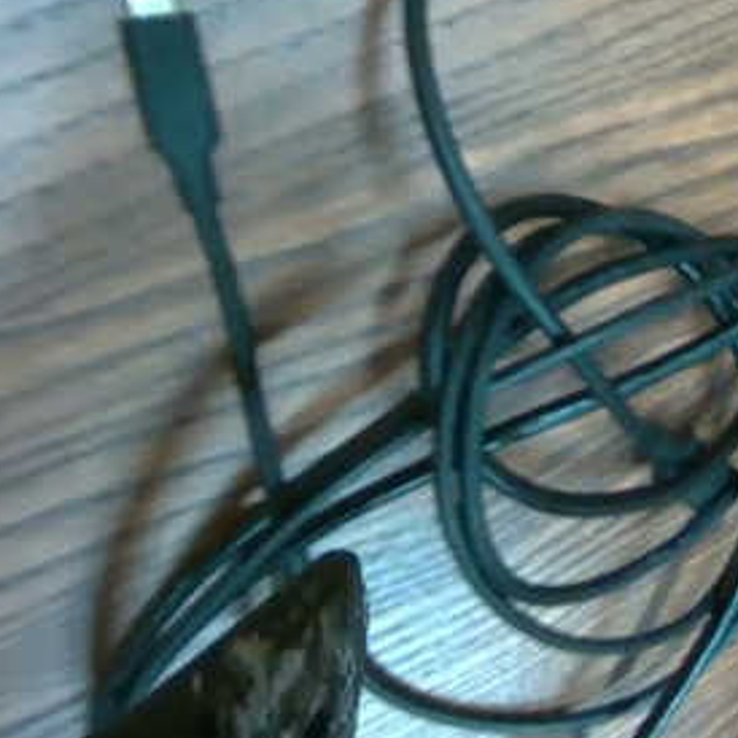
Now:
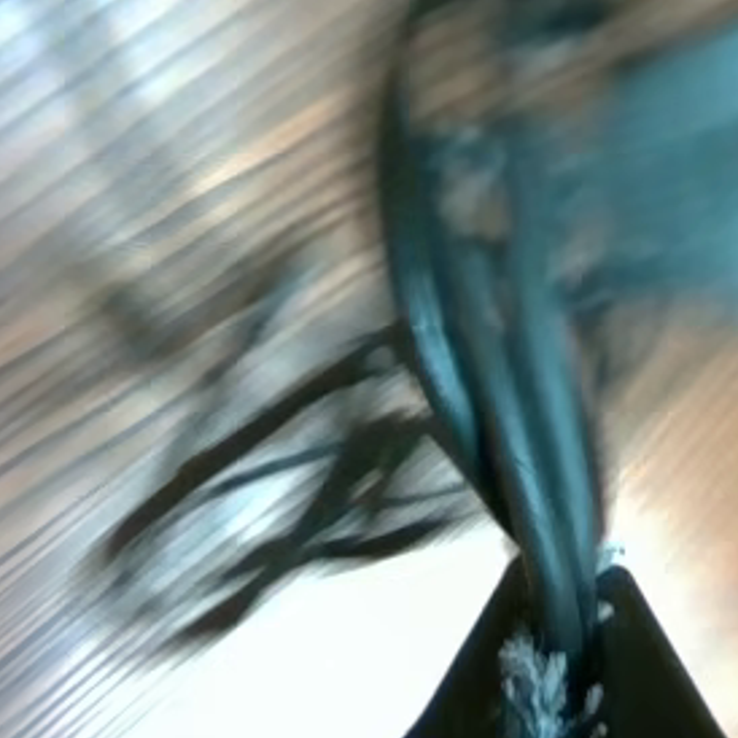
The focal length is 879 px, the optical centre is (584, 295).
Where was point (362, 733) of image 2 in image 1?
out of view
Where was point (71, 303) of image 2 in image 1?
out of view
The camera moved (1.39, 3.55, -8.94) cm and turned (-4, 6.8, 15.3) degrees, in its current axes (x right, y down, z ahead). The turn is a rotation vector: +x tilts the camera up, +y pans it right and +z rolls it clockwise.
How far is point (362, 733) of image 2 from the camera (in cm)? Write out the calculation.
In image 1: out of view, so can't triangulate
Depth ~ 29.5 cm
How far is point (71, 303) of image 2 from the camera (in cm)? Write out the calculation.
In image 1: out of view, so can't triangulate
Depth ~ 23.1 cm
